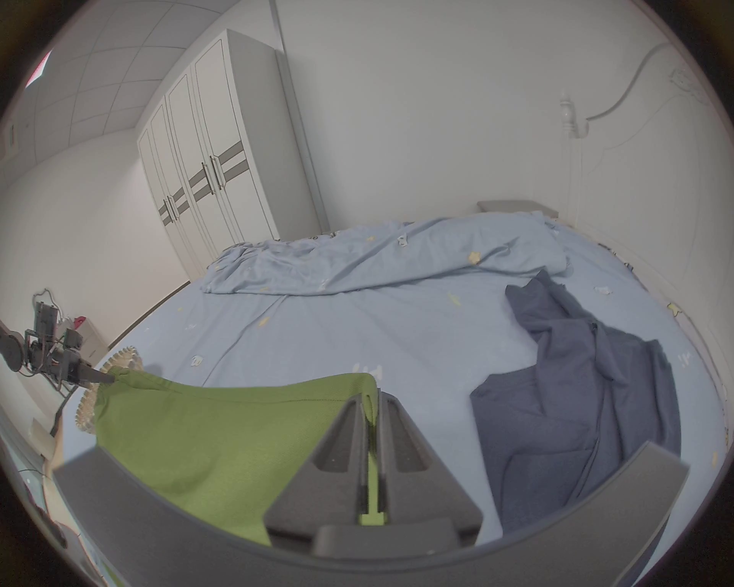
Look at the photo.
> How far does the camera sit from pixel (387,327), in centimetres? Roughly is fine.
It's 35 centimetres away.
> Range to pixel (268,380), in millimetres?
It's roughly 289 millimetres from the lens.
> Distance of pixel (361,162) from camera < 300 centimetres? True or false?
true
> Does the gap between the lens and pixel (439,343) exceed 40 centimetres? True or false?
false
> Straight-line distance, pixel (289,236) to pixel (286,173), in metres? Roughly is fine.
I get 0.44 metres.
